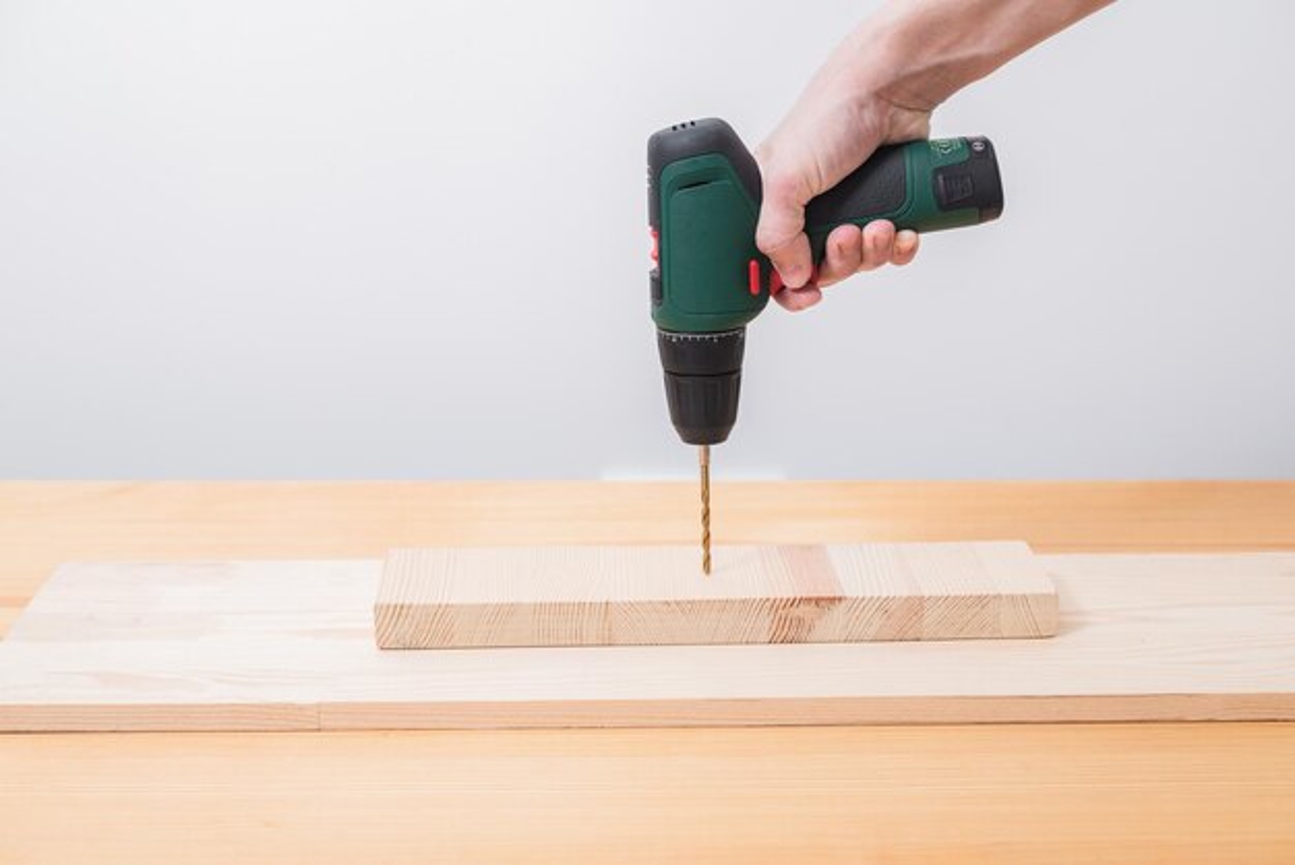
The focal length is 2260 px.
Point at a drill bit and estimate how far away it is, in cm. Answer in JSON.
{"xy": [704, 505], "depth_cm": 120.9}
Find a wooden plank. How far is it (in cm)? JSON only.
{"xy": [716, 599], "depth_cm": 116.3}
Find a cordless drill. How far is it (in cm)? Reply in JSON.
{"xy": [731, 259], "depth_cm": 117.9}
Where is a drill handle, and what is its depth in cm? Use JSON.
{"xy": [913, 189], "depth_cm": 121.0}
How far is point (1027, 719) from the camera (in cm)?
111.0
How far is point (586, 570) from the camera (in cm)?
120.0
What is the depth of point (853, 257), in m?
1.233
